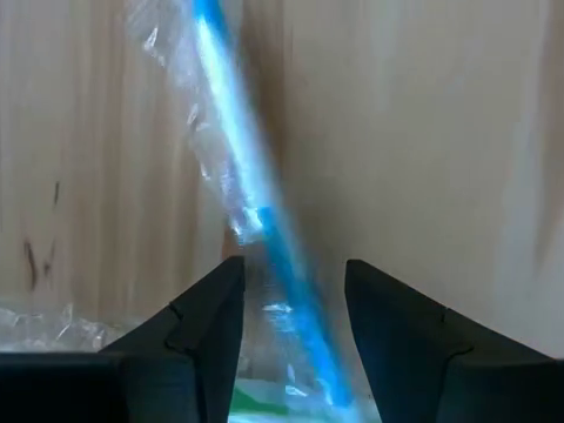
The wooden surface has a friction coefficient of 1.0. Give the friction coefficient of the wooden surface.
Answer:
The friction coefficient of the wooden surface is 1.0.
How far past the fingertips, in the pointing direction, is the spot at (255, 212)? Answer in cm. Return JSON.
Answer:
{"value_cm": 0.6}
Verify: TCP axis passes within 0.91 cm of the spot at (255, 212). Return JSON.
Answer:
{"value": false}
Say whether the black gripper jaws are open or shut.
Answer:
They are open.
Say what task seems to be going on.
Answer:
The gripper seems to be lining up to pick up a blue item in clear plastic.
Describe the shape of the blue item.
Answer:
The blue item is long, thin and straight, like a stick.
